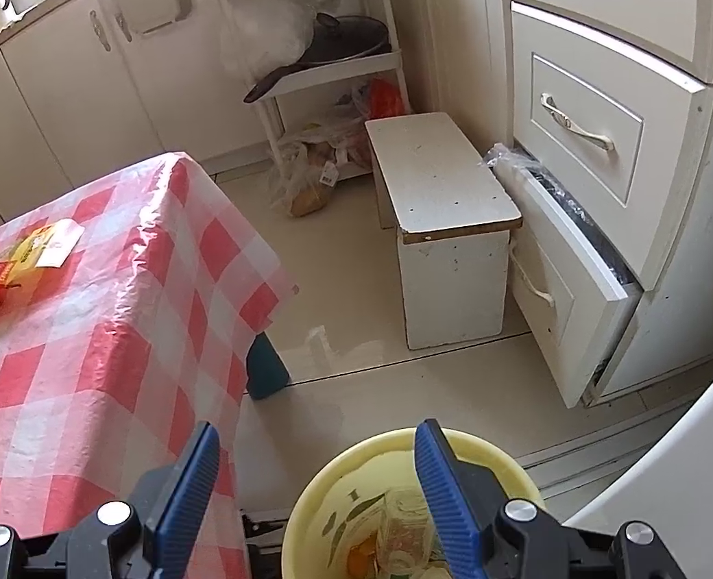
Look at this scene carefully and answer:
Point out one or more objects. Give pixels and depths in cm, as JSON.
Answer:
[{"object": "bin", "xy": [318, 519], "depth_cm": 32.9}, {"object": "desk", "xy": [44, 362], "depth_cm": 23.8}]

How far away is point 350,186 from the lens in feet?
3.55

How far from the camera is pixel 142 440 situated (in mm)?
245

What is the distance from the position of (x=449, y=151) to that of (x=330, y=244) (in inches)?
14.67

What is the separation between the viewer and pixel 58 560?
5.4 centimetres

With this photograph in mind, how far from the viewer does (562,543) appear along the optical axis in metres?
0.06

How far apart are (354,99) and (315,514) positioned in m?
0.99

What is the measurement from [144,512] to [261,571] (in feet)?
1.77

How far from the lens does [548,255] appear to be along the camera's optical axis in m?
0.49

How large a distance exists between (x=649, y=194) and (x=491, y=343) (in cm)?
42.8

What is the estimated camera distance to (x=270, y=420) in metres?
0.65

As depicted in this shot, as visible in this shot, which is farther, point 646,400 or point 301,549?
point 646,400

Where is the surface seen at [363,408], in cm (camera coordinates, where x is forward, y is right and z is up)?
(64.8, 1.2, -18.8)

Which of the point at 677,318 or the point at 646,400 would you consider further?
the point at 646,400

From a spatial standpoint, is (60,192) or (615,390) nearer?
(615,390)

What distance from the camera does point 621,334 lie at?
0.41 metres

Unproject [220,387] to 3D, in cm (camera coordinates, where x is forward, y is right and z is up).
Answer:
(41.8, -14.2, -10.2)

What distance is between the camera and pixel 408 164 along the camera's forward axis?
25.37 inches
